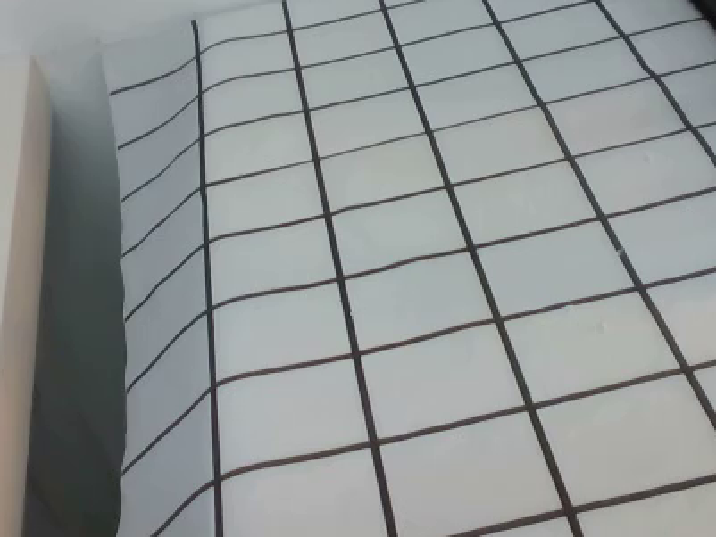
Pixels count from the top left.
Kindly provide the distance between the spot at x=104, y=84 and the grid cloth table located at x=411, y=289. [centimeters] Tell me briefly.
From the spot at x=104, y=84 to the grid cloth table located at x=411, y=289 it is 25.2cm.
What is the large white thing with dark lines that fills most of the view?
A cloth or table covering
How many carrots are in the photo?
None
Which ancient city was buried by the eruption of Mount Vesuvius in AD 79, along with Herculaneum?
Pompeii
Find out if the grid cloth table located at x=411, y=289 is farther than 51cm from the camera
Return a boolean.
False
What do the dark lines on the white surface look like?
They cross each other to form a grid of boxes.
